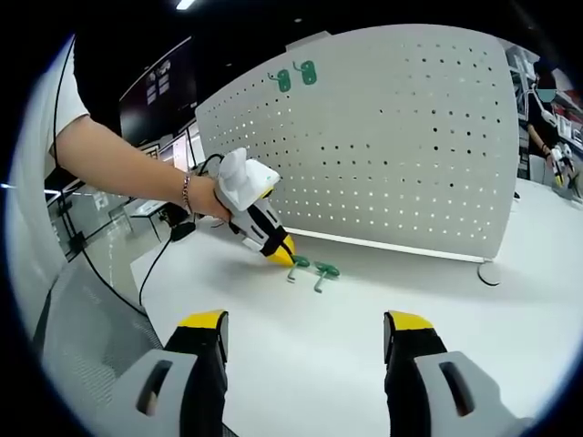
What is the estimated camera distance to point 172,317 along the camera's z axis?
24.2 cm

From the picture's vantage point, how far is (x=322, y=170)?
0.33 meters

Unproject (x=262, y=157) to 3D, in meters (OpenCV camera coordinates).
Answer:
(-0.083, -0.141, 0.384)

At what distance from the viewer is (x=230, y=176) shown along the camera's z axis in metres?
0.23

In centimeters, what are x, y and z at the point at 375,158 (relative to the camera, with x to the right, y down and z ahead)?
(11.1, -9.8, 26.4)

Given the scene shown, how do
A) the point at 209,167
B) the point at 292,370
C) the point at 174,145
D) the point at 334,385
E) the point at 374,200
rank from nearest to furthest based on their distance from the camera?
the point at 334,385 < the point at 292,370 < the point at 374,200 < the point at 209,167 < the point at 174,145

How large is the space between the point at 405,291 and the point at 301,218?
0.829 ft

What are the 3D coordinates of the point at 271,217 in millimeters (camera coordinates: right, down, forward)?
(-51, -11, 323)

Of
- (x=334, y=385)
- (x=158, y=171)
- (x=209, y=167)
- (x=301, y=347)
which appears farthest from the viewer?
(x=209, y=167)

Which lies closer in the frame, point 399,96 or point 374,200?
point 399,96

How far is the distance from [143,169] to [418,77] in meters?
0.41

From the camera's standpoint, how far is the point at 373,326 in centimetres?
19.5

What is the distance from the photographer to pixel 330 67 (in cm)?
22.3

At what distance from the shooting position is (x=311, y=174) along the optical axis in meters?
0.34

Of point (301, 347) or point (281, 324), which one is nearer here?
point (301, 347)

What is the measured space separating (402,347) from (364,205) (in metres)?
0.27

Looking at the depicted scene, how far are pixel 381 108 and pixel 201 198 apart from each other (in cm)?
29.5

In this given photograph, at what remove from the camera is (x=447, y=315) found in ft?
0.56

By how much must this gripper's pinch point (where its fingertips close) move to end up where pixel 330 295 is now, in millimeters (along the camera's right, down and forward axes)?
(28, 46, 129)

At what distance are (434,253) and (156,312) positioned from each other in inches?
19.97

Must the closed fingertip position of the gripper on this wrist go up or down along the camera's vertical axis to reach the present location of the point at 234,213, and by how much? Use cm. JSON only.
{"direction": "up", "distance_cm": 7.0}

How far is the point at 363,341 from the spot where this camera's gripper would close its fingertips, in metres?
0.11

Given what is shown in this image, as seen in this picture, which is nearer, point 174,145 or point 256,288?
point 256,288

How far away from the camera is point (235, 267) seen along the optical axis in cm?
35.4

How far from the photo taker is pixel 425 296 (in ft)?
0.69

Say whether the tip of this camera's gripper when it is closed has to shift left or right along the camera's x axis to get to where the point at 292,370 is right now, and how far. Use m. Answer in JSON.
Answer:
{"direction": "left", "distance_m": 0.021}

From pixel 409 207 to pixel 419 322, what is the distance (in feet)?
0.74
